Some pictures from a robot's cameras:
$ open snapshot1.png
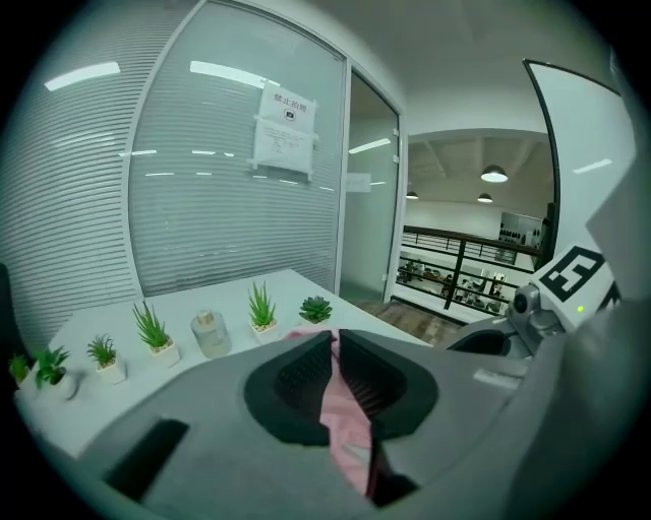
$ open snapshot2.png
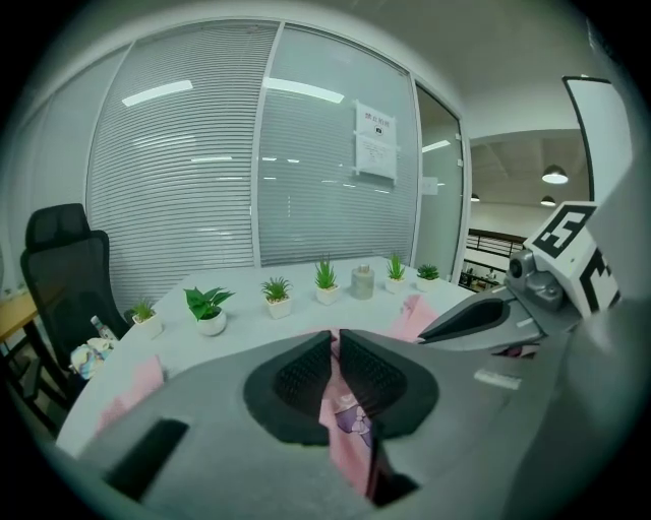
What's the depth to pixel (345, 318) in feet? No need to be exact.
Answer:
1 foot
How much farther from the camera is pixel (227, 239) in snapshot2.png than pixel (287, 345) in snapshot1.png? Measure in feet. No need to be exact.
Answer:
2 feet
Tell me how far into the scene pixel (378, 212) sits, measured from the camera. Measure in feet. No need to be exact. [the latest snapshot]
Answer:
3 feet
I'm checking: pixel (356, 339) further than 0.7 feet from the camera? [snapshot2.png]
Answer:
nope
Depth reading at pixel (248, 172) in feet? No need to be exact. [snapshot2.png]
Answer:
2 feet
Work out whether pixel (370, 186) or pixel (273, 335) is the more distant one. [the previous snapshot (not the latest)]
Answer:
pixel (370, 186)
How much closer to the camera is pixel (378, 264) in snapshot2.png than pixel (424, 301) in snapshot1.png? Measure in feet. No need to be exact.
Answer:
3 feet
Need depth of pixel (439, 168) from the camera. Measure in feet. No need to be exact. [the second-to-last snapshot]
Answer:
10 feet
